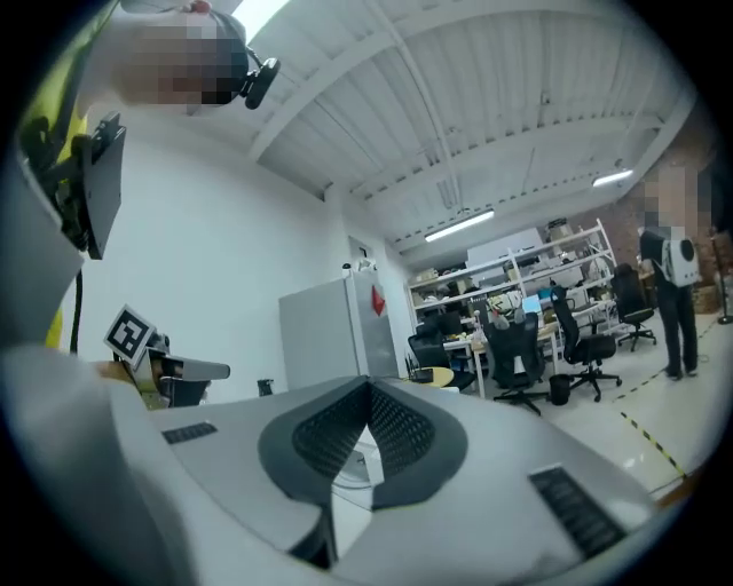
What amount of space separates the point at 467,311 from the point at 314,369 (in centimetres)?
316.1

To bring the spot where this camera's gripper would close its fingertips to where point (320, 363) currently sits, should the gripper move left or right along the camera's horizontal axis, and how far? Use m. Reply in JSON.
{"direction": "left", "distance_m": 0.236}

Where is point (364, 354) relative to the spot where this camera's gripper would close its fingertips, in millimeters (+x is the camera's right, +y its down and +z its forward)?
(-2, 230, 638)

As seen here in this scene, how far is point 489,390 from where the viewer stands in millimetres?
1838

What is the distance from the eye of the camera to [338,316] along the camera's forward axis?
2.741 ft

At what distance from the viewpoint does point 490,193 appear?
2315mm

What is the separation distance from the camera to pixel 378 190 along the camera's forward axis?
6.989 feet

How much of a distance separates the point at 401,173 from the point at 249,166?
1.664 metres

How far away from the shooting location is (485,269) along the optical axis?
2.813 meters

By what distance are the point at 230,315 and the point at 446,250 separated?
3688mm

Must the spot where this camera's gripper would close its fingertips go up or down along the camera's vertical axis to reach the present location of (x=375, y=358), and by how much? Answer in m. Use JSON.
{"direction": "down", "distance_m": 0.285}

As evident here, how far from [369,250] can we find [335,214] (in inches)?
22.33

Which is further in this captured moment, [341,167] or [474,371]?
[474,371]

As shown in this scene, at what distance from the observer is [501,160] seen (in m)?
1.621

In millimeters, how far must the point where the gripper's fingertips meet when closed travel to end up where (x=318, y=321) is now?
817

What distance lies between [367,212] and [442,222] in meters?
1.734

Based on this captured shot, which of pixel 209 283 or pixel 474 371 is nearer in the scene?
pixel 209 283

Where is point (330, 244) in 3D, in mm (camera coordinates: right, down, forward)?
(-379, -484, 1746)

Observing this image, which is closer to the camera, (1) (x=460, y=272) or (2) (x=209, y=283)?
(2) (x=209, y=283)

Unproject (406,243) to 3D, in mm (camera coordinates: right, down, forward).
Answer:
(840, -1025, 3596)

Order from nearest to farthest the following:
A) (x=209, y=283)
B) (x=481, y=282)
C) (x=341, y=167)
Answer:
1. (x=209, y=283)
2. (x=341, y=167)
3. (x=481, y=282)

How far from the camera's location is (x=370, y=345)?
821 millimetres

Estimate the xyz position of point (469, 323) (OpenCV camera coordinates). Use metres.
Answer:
(1.811, 0.578, 2.787)

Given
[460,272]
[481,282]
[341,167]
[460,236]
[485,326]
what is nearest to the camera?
[485,326]

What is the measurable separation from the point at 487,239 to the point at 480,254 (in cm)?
63.9

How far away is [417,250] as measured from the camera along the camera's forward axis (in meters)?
3.727

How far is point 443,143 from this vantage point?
1.243 m
